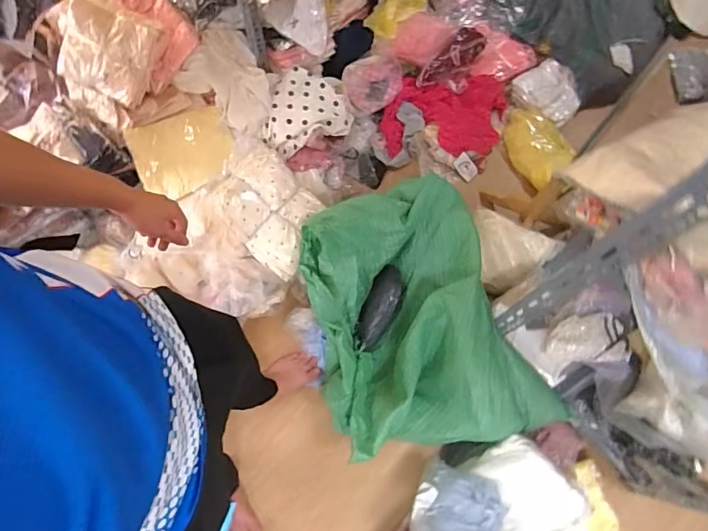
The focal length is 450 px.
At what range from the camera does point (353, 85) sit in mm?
1520

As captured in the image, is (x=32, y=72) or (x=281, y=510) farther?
(x=32, y=72)

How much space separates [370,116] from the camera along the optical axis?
5.145ft

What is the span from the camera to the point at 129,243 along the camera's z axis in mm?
1318

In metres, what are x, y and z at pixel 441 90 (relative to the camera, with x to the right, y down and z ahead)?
(0.302, -0.605, 1.572)

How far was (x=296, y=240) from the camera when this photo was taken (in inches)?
52.08

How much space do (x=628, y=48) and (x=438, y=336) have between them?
4.072ft

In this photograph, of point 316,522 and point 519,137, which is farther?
point 519,137

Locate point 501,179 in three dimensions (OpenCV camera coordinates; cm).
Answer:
(49.9, -29.0, 153.6)

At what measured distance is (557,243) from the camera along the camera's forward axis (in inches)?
52.04

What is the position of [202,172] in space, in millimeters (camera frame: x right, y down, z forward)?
(-472, -291, 1415)

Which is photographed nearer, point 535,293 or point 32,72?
point 535,293

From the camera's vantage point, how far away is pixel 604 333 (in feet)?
3.887

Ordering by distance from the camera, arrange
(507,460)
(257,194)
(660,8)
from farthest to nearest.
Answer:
(660,8), (257,194), (507,460)

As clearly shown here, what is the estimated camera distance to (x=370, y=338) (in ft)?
4.080

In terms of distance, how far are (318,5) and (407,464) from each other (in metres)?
1.420

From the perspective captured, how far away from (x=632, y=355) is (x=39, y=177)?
54.43 inches

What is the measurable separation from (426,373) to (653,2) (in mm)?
1494

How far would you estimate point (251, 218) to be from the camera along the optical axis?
1.304m

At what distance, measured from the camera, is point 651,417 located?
3.575 feet

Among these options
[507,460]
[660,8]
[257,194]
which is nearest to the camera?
[507,460]

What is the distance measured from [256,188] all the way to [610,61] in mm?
1304

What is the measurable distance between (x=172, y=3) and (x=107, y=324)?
133.4cm
